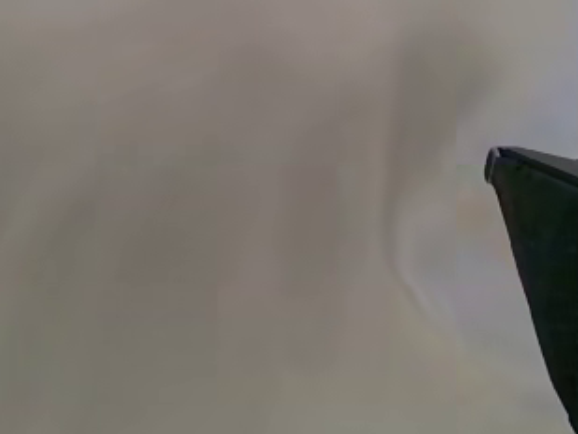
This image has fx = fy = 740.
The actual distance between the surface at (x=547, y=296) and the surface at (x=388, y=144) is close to 18.8 centimetres.
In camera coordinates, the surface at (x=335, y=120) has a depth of 28.5 centimetres.
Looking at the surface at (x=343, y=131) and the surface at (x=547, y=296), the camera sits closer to the surface at (x=547, y=296).
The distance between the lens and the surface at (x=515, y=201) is 10.0 centimetres.
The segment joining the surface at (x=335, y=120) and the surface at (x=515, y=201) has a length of 18.8 centimetres.
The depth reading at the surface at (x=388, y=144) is 27.7 centimetres.
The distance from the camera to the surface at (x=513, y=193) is 10.1 centimetres.
